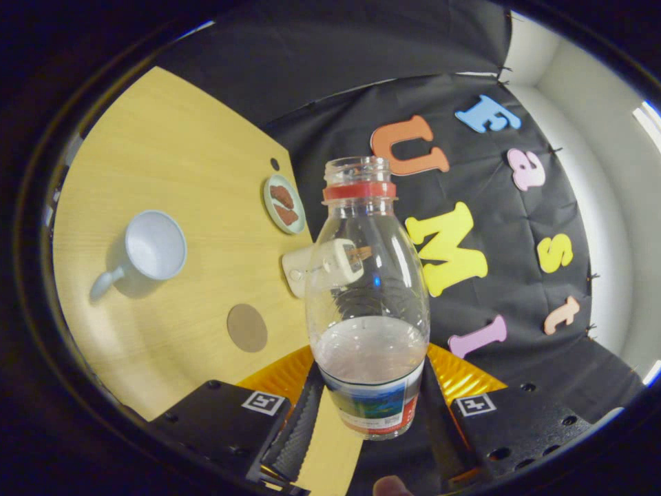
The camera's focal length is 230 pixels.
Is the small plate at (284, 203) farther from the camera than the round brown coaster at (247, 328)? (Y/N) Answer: Y.
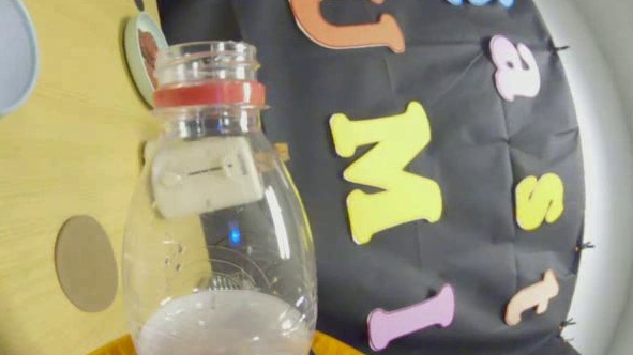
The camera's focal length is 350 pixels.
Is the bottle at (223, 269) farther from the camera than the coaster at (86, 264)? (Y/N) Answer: N.
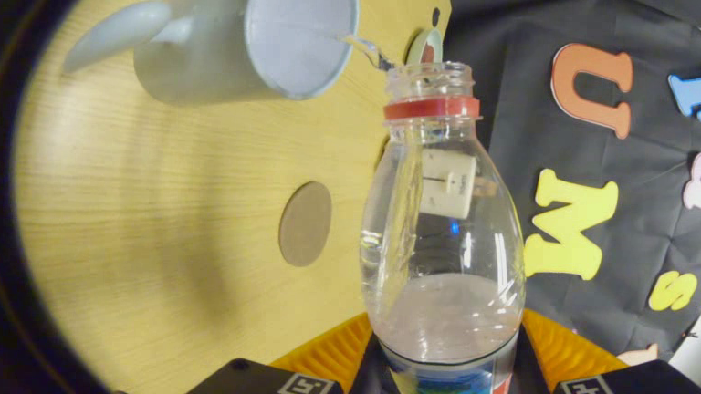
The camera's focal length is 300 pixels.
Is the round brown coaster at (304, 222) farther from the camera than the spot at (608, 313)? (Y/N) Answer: N.
